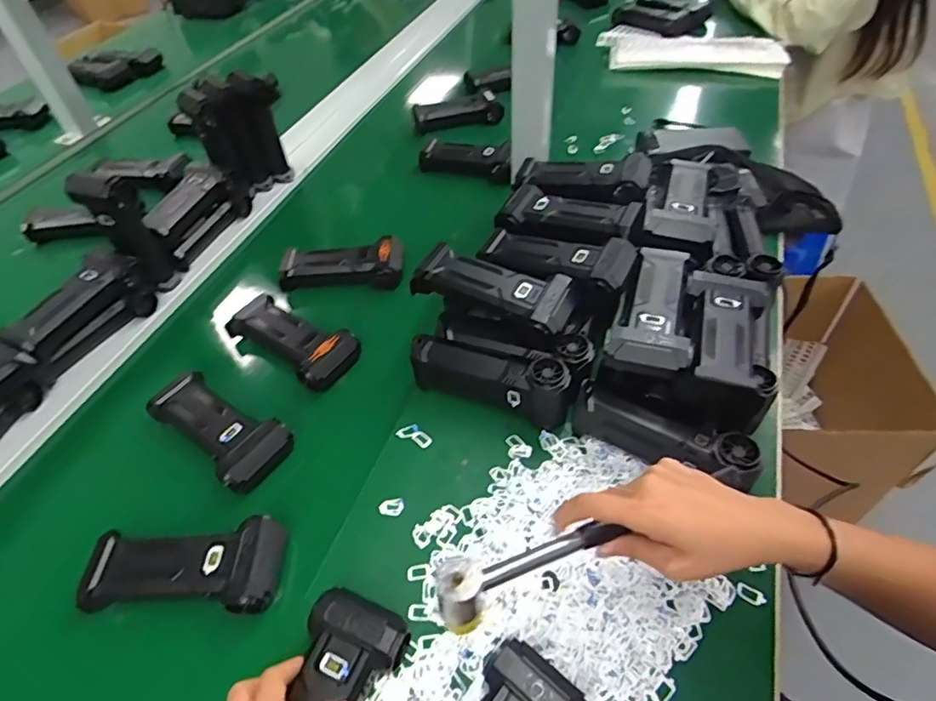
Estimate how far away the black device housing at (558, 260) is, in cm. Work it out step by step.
Edges: (488, 241), (632, 268)
Physical size ≈ 14.9 cm
Size in pixels = sqrt((632 - 488)^2 + (268 - 241)^2) = 147 px
Focal length ≈ 550 px
Distance = focal length * physical size / size in pixels = 550 * 14.9 / 147 = 55.7 cm
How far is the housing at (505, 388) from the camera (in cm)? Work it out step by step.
Edges: (411, 344), (574, 398)
Physical size ≈ 16.8 cm
Size in pixels = sqrt((574 - 411)^2 + (398 - 344)^2) = 172 px
Distance = focal length * physical size / size in pixels = 550 * 16.8 / 172 = 53.7 cm
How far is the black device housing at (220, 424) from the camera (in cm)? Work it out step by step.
Edges: (175, 380), (272, 471)
Physical size ≈ 13.4 cm
Size in pixels = sqrt((272 - 175)^2 + (471 - 380)^2) = 133 px
Distance = focal length * physical size / size in pixels = 550 * 13.4 / 133 = 55.4 cm
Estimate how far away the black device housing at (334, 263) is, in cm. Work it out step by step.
Edges: (280, 264), (403, 262)
Physical size ≈ 15.8 cm
Size in pixels = sqrt((403 - 280)^2 + (264 - 262)^2) = 123 px
Distance = focal length * physical size / size in pixels = 550 * 15.8 / 123 = 70.7 cm
